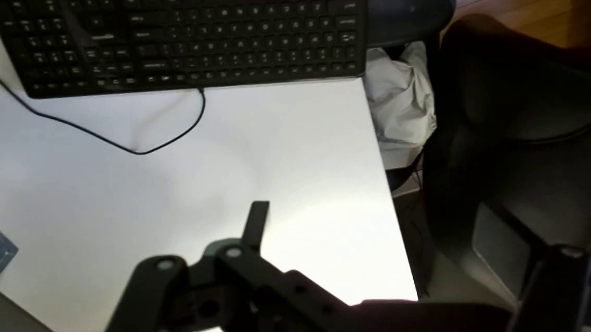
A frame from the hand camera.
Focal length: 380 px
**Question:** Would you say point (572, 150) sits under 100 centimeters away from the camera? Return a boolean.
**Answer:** True

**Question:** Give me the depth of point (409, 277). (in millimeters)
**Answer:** 804 millimeters

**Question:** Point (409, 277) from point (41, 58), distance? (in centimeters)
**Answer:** 74.5 centimeters

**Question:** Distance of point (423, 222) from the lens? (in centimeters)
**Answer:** 112.1 centimeters

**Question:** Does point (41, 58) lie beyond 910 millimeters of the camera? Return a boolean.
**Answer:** False

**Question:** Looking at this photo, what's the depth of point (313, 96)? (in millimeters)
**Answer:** 553 millimeters

